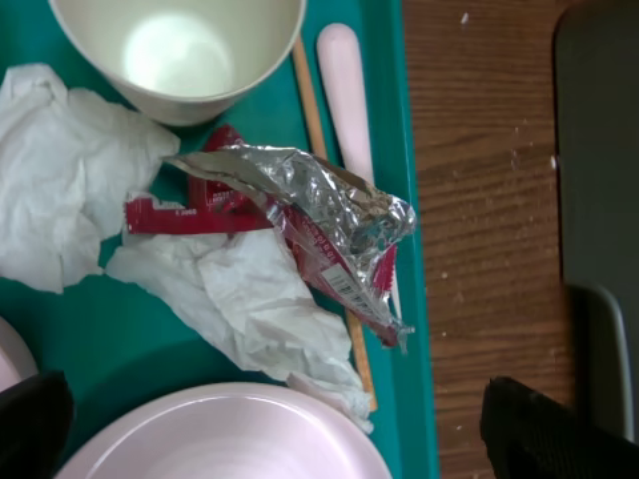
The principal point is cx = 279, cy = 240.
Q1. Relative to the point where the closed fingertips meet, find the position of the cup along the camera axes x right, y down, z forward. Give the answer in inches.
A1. -1.7, -4.9, 4.5

